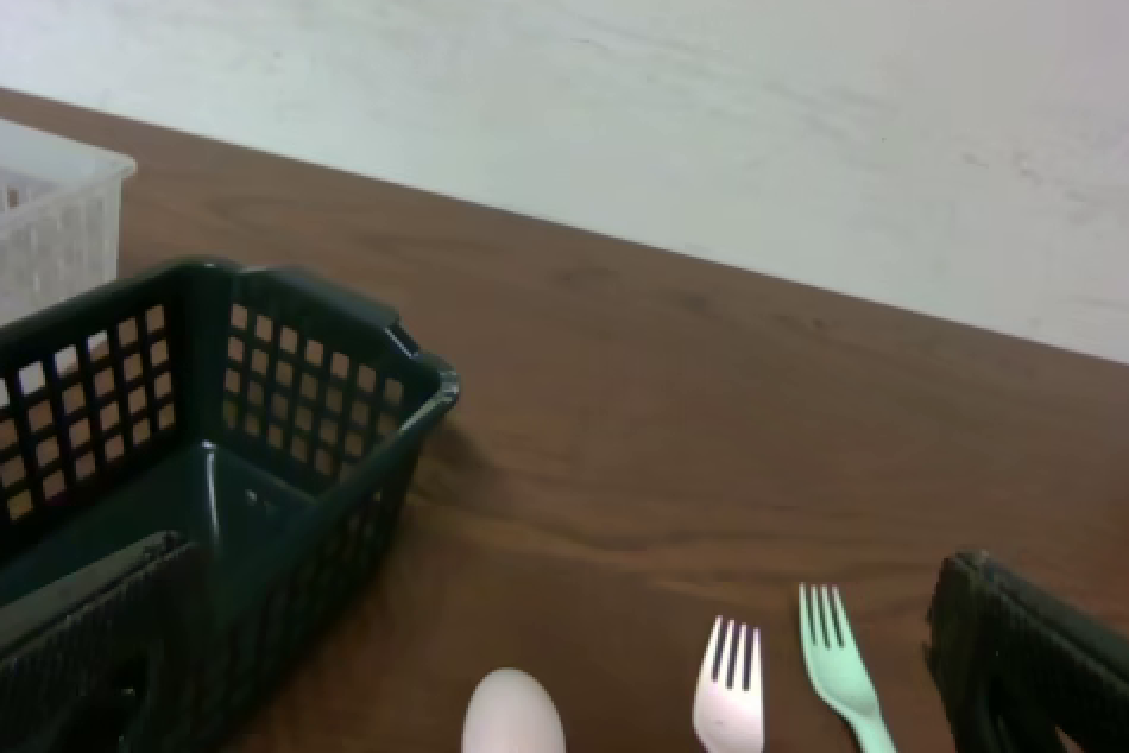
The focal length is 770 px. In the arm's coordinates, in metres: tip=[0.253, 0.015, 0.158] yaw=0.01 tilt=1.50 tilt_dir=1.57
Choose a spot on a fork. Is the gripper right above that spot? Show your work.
Fork: at (726, 704)
Going straight down, the gripper lands: below the image
Gap right in the image ≈ 0.088 m
Gap up in the image ≈ 0.113 m
Image right, in the arm's axes = (cos(yaw), sin(yaw)) = (cos(0.01), sin(0.01)) = (1.000, 0.010)
Image up, in the arm's axes = (-sin(yaw), cos(yaw)) = (-0.010, 1.000)
Move = gap right · image right + gap up · image up = 0.088 · (1.000, 0.010) + 0.113 · (-0.010, 1.000) = (0.087, 0.114) m
Target = tip + move = (0.253, 0.015) + (0.087, 0.114) = (0.340, 0.129) m
Length of the move = √(0.087² + 0.114²) = 0.143 m
Lined up (within 0.02 m)? 0.143 ≥ 0.02, so no
